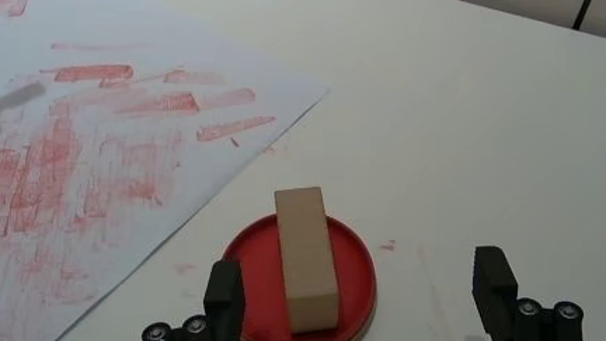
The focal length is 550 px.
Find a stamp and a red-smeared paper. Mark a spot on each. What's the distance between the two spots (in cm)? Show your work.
Stamp: pixel (306, 258), depth ≈ 20.1 cm
Red-smeared paper: pixel (38, 143), depth ≈ 26.9 cm
Offset across the image ≈ 14.3 cm
Depth offset = 26.9 - 20.1 = 6.8 cm
Total distance = √(offset across the image² + depth offset²) = √(14.3² + 6.8²) = 15.8 cm
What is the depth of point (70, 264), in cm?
22.6
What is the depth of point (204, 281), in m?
0.227
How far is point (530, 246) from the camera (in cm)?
25.6
